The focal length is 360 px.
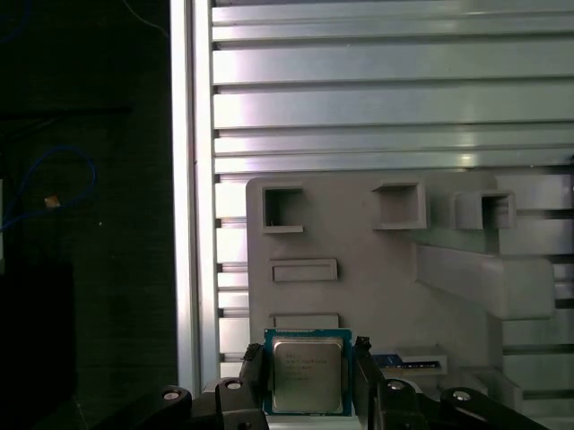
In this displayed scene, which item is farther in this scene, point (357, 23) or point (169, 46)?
point (169, 46)

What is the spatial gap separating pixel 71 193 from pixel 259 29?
3.636ft

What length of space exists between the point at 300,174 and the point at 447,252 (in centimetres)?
14.0

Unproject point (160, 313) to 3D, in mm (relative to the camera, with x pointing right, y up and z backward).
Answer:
(-410, -310, -1166)

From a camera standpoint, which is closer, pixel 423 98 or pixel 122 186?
pixel 423 98

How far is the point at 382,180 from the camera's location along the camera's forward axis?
0.916 feet

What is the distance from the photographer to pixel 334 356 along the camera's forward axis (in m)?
0.148

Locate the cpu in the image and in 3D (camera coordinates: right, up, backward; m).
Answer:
(307, 377), at (0.009, -0.066, -0.148)

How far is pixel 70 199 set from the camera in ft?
3.869

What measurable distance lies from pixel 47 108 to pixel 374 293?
1321 mm

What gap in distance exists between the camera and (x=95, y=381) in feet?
3.821

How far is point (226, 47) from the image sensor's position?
32.3 cm

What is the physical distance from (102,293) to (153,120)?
599 mm

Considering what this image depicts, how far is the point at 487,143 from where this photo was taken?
31.4 cm

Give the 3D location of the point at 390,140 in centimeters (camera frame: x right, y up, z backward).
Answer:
(9.3, 7.1, -31.6)

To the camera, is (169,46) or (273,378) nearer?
(273,378)

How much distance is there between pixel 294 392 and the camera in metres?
0.148

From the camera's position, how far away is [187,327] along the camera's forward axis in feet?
1.040
